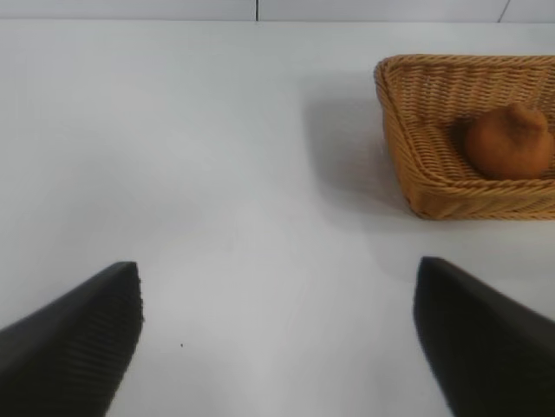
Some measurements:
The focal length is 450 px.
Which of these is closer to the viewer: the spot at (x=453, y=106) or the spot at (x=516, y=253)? the spot at (x=516, y=253)
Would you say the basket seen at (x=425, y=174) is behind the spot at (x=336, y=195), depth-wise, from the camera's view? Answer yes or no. no
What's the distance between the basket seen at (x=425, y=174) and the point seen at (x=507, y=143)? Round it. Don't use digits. thirteen centimetres
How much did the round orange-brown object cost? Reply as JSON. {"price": null, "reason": "The photo doesn't show what it cost, so I can't tell."}
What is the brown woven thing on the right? A wicker-style basket
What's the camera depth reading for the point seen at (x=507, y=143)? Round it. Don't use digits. forty-five centimetres
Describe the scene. A mostly empty white surface is seen from above, with a brown woven basket at the upper right. A rounded orange-brown object with a knob on top sits in the basket. Two dark, blurry gripper fingers reach in from the lower left and lower right.
